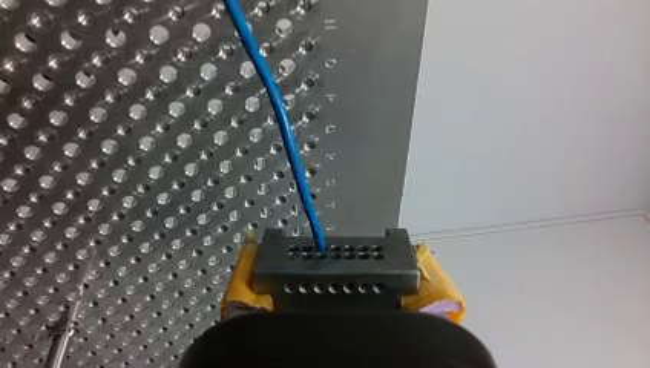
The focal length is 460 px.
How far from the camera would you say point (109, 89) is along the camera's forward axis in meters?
0.23

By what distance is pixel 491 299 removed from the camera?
113.8 centimetres

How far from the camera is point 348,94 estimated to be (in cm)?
25.4

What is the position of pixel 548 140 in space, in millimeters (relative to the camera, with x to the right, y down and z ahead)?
(550, -141, 1153)

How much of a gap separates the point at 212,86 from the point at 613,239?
1365 mm

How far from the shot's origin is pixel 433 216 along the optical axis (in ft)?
4.18

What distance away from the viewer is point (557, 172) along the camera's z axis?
48.37 inches

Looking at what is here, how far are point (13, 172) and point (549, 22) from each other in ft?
3.30

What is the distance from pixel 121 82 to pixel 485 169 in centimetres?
108.0

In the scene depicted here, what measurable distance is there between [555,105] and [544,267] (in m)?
0.42

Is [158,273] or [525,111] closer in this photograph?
[158,273]

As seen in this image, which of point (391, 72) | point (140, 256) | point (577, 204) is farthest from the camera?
point (577, 204)

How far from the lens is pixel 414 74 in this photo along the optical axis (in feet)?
0.83

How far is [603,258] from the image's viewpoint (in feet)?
4.05

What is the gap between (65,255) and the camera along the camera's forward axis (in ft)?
0.98

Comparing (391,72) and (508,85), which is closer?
(391,72)

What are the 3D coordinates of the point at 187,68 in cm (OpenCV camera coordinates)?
(-7.0, -6.5, 23.2)
